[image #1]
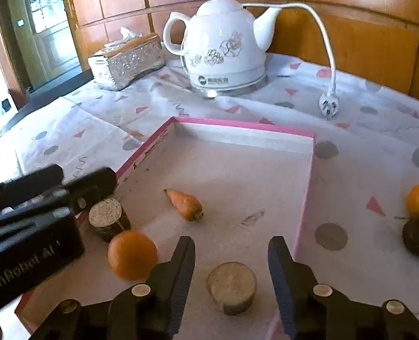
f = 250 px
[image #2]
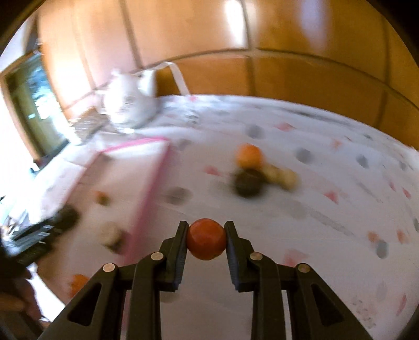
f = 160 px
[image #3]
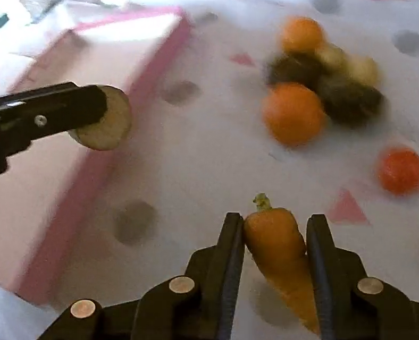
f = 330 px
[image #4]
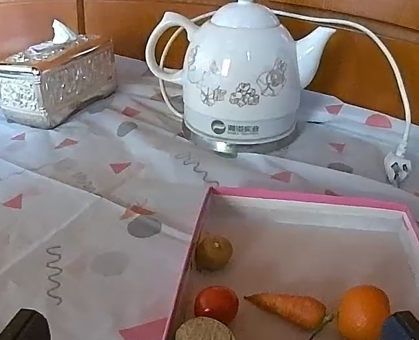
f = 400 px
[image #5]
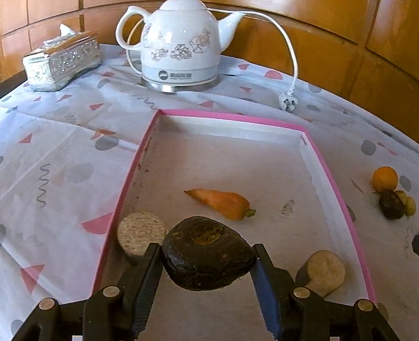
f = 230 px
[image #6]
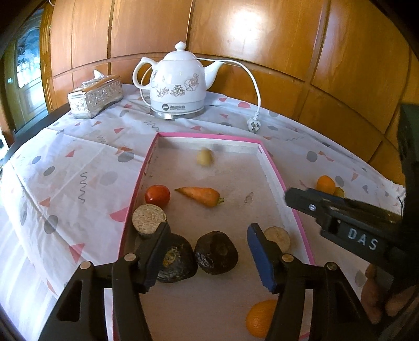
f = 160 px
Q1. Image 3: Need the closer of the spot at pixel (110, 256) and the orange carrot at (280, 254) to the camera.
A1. The orange carrot at (280, 254)

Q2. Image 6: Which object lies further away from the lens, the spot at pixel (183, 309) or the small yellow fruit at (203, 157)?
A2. The small yellow fruit at (203, 157)

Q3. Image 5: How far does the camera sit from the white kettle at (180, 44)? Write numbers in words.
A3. Thirty-one centimetres

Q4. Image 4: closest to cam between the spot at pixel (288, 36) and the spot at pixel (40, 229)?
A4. The spot at pixel (40, 229)

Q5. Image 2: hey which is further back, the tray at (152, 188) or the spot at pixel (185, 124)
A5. The spot at pixel (185, 124)

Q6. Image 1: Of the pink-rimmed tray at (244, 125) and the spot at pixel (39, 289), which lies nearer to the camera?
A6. The spot at pixel (39, 289)

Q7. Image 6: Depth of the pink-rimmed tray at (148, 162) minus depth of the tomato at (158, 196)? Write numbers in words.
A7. Four centimetres

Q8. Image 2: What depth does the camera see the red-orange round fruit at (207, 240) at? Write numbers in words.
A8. Ten centimetres

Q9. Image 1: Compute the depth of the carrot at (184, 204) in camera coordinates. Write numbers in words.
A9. Twenty-two centimetres

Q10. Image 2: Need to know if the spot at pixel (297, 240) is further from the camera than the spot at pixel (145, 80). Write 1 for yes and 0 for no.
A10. 0

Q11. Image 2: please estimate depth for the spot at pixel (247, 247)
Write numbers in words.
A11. Nine centimetres

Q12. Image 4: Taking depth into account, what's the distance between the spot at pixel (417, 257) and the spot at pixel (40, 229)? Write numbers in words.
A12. Thirty-three centimetres

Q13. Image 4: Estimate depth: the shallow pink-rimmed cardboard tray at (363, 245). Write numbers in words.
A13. Thirty-two centimetres

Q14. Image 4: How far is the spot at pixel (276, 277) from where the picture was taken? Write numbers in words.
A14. Twenty-nine centimetres

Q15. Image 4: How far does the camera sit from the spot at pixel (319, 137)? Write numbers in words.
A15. Fifty-one centimetres

